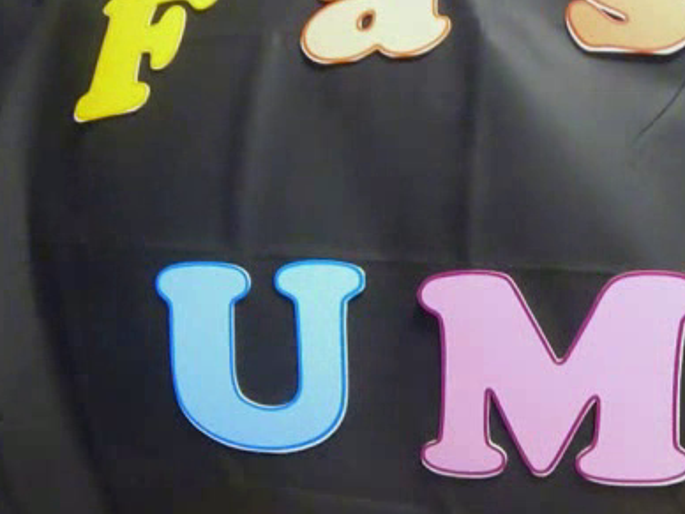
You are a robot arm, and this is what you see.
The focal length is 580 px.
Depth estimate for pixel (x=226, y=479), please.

81.5 centimeters

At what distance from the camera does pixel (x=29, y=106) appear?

86.8 centimeters

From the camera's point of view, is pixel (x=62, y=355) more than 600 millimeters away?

Yes

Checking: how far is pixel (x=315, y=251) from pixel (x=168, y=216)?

26.5 centimeters

